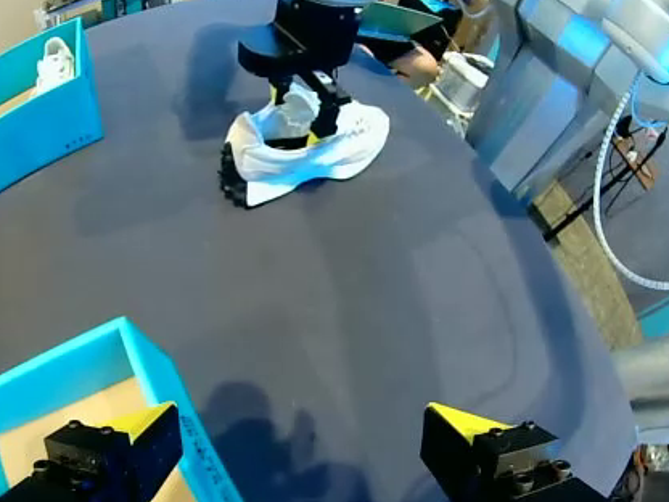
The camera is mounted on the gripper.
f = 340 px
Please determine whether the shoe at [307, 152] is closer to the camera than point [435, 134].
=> Yes
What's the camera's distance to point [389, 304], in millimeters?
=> Roughly 430 mm from the viewpoint.
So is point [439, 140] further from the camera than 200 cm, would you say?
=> No
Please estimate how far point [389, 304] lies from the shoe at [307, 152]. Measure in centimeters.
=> Around 22.2 cm, point to point.
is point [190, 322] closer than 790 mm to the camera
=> Yes
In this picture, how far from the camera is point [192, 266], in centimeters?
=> I'd estimate 39.6 cm.
